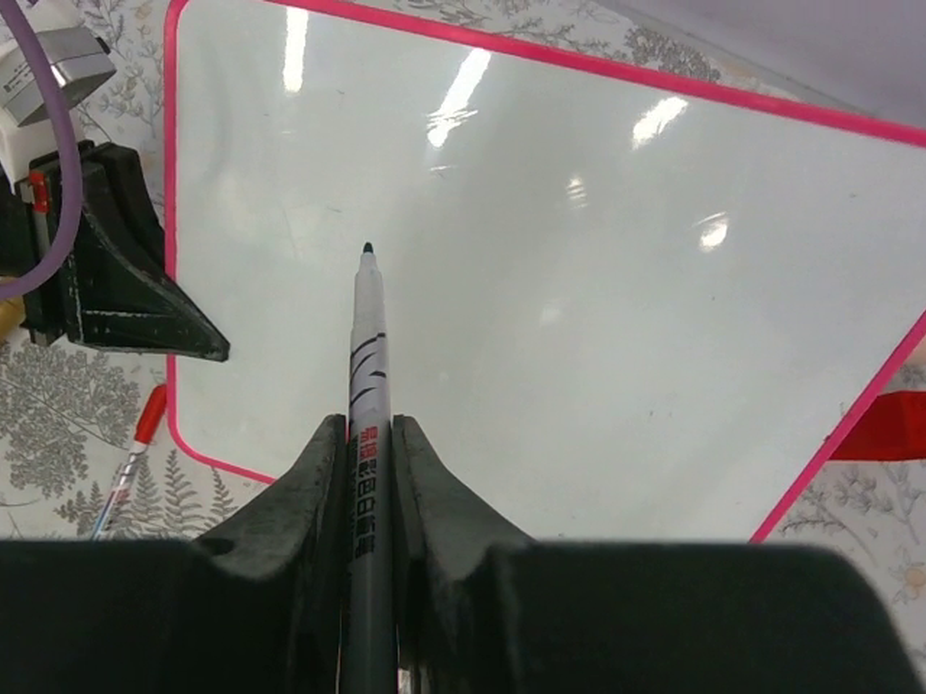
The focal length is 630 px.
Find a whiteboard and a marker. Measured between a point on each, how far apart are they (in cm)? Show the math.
Whiteboard: at (672, 256), depth ≈ 27.4 cm
Marker: at (369, 654), depth ≈ 9.1 cm
Gap in the image plane ≈ 15.8 cm
Depth gap = 27.4 − 9.1 = 18.3 cm
Distance = √(gap in the image plane² + depth gap²) = √(15.8² + 18.3²) = 24.2 cm
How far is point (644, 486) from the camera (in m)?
0.340
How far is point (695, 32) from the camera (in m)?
0.503
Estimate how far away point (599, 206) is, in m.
0.271
